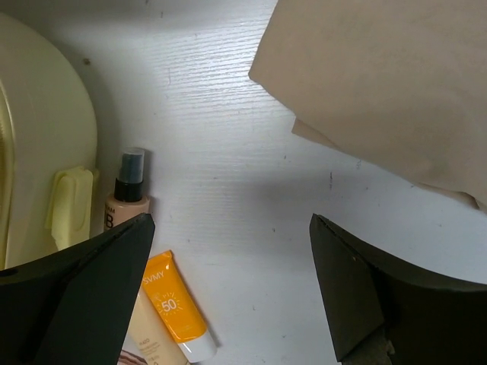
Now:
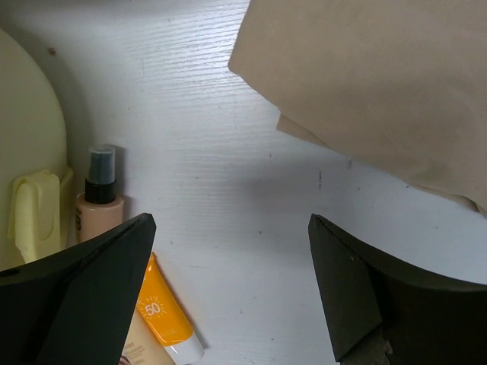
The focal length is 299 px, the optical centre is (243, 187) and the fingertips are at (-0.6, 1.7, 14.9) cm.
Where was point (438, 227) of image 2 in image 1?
[441, 225]
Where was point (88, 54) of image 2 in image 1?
[119, 64]
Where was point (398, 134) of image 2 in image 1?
[402, 135]
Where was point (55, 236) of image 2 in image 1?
[85, 228]
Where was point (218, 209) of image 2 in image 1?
[233, 208]
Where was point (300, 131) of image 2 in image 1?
[314, 134]
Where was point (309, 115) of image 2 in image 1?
[322, 119]
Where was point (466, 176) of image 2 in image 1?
[465, 174]
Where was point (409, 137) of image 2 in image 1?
[411, 138]
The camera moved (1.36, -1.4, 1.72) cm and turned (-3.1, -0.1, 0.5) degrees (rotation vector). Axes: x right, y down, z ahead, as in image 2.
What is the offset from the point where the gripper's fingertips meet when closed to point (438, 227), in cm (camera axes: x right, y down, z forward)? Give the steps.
Match in image 1: (441, 225)
Lens distortion: small
With the camera's turn undone = (441, 225) rotated by (3.1, 0.1, -0.5) degrees = (441, 207)
Parallax in y = 207 - 227 = -20 px
Pixels from centre = 207 - 187 = 20 px
Depth = (focal length × move down - pixels from centre × move ahead) / parallax = (299 × (-1.4) - 20 × 1.72) / (-20) = (-418.6 - 34.4) / (-20) = -453 / (-20) = 22.6 cm
Right of the camera ≈ 14.9 cm
Down from the camera ≈ 3.1 cm
Offset = (right, down, depth) - fingertips = (14.9, 3.1, 22.6) - (-0.6, 1.7, 14.9) = (15.5, 1.4, 7.7) cm
Would the fingertips close on that exact spot? no
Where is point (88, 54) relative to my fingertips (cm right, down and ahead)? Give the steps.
Match in image 1: (119, 64)
Lens distortion: small
With the camera's turn undone = (119, 64) rotated by (3.1, 0.1, -0.5) degrees = (115, 46)
Parallax in x = 115 - 88 = 27 px
Pixels from centre = 115 - 243 = -128 px
Depth = (focal length × move right - pixels from centre × move ahead) / parallax = (299 × 1.36 - (-128) × 1.72) / 27 = (406.64 - (-220.16)) / 27 = 626.8 / 27 = 23.2 cm
Right of the camera ≈ -12.2 cm
Down from the camera ≈ -10.5 cm
Offset = (right, down, depth) - fingertips = (-12.2, -10.5, 23.2) - (-0.6, 1.7, 14.9) = (-11.6, -12.2, 8.3) cm
Would the fingertips close on that exact spot? no
